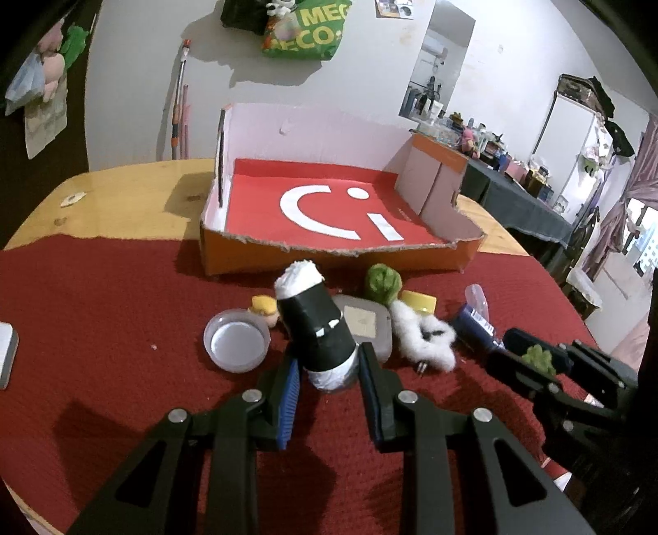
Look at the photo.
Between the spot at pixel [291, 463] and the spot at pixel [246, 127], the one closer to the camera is the spot at pixel [291, 463].
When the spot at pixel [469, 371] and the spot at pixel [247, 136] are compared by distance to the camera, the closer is the spot at pixel [469, 371].
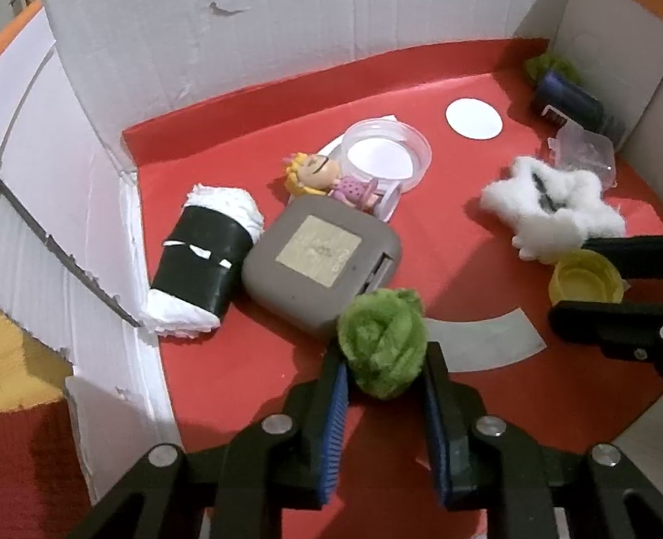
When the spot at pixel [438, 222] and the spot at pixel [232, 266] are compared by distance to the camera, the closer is the spot at pixel [232, 266].
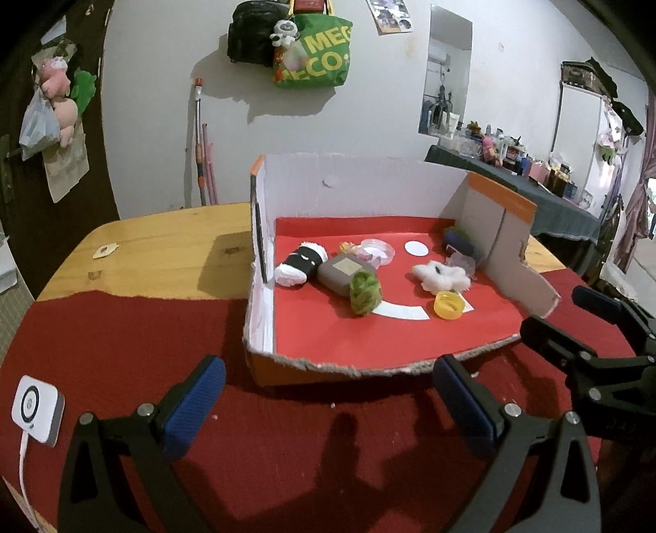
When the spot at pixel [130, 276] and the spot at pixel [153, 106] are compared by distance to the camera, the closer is the spot at pixel [130, 276].
